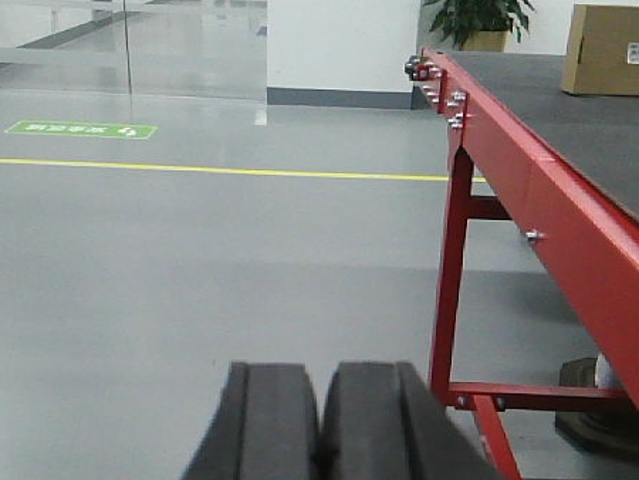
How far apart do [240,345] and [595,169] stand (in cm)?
120.1

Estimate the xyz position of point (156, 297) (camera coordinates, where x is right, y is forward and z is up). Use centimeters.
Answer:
(-47.0, 205.1, -16.7)

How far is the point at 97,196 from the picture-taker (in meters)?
2.795

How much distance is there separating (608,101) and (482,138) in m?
0.247

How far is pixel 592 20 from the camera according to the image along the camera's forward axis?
47.94 inches

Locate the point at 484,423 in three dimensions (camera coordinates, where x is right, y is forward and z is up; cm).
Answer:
(32.3, 139.3, -36.0)

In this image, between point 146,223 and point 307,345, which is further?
point 146,223

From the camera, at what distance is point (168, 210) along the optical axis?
8.790 feet

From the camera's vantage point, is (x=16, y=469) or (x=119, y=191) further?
(x=119, y=191)

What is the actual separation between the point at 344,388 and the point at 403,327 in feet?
6.142

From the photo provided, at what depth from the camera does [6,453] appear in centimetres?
144.5

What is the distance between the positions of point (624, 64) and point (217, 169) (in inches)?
84.77

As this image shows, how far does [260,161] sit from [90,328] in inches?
62.12

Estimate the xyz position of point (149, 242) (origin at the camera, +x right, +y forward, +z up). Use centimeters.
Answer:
(-57.9, 241.3, -0.8)

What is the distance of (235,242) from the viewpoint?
242.6 centimetres

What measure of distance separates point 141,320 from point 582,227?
146.8cm

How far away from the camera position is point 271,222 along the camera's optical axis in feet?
8.573

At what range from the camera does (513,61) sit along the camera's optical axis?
63.57 inches

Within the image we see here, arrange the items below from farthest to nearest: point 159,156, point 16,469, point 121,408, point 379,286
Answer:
point 159,156 → point 379,286 → point 121,408 → point 16,469

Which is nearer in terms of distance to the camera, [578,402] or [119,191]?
[578,402]

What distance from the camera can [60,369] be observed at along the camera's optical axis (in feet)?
5.617

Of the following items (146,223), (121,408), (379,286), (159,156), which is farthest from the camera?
(159,156)

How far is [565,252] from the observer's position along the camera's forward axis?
72.4 centimetres
